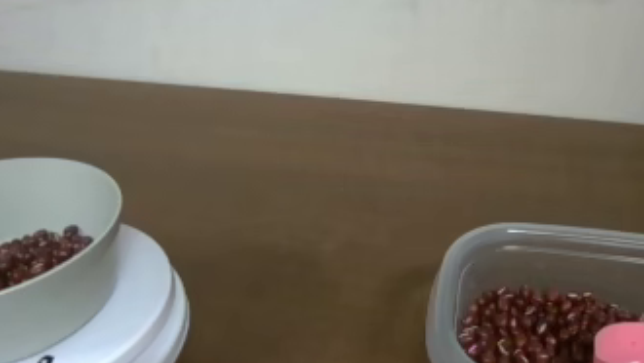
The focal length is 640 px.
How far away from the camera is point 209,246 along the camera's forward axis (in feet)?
1.402

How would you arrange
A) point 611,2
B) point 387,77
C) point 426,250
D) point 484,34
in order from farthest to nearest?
point 387,77 > point 484,34 > point 611,2 > point 426,250

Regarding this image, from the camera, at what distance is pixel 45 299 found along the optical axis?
0.275 meters

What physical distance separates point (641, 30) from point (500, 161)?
17.9 centimetres

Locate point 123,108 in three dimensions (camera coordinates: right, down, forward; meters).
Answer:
(-0.187, -0.070, 0.632)

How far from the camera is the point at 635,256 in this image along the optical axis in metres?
0.290

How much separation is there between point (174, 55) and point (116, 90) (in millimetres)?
68

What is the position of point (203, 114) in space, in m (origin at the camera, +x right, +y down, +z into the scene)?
(-0.109, -0.064, 0.614)

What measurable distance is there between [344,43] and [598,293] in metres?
0.381

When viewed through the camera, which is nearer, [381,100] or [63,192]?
[63,192]

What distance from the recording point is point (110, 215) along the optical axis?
32.6 cm

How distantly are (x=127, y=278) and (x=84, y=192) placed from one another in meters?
0.051

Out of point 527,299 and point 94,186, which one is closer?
point 527,299

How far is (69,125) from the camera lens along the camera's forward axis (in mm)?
599

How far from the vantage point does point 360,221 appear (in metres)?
0.448

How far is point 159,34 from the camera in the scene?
659 mm

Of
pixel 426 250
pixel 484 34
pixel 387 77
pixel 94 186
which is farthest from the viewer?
pixel 387 77

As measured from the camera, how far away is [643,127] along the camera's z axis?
1.850ft

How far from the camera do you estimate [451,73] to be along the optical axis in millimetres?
597

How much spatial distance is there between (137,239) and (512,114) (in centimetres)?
38.0

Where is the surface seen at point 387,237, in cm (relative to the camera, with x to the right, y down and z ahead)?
(4.6, 3.8, 43.0)

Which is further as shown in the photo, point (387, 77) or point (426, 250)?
point (387, 77)

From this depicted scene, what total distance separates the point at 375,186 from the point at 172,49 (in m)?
0.293
